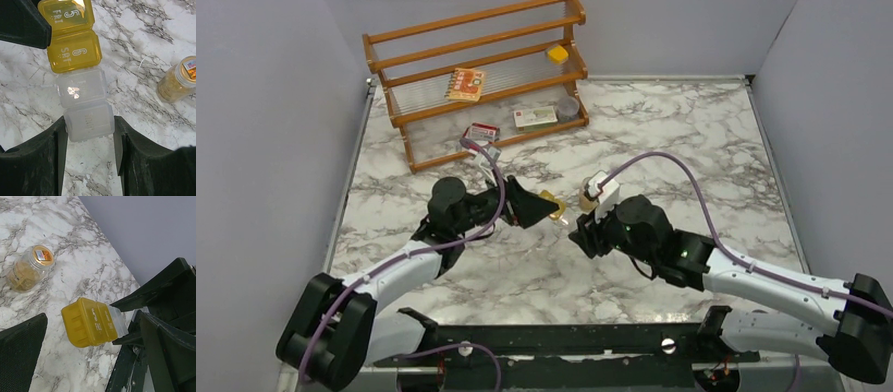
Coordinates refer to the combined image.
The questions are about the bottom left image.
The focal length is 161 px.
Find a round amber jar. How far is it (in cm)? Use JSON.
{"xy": [30, 268], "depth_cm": 25.4}
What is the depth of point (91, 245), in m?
0.580
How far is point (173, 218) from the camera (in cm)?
61.8
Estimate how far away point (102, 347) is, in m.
0.408
